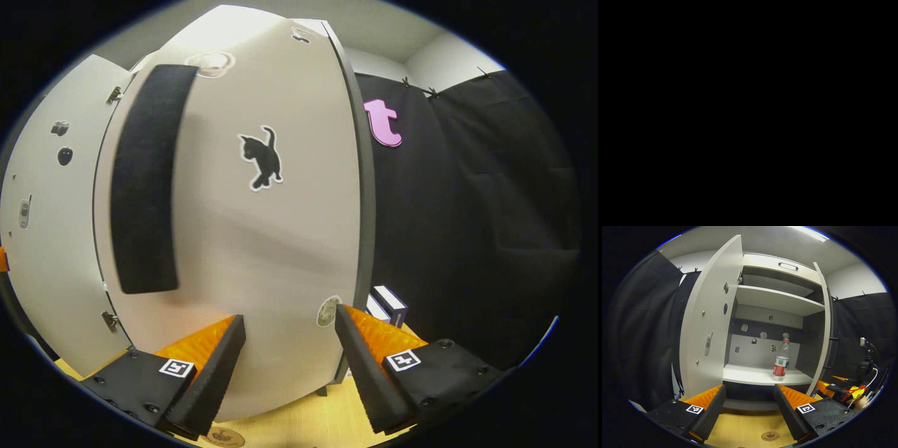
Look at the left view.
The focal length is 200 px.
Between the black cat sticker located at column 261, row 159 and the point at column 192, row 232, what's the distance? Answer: Around 85 mm.
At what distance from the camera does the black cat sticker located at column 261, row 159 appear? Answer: About 154 mm from the camera.
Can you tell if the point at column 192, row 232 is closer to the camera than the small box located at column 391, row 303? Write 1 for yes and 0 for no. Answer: 1
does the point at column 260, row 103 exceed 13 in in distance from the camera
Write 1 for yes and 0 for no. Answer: 0
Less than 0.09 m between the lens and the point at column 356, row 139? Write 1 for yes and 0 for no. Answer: 0
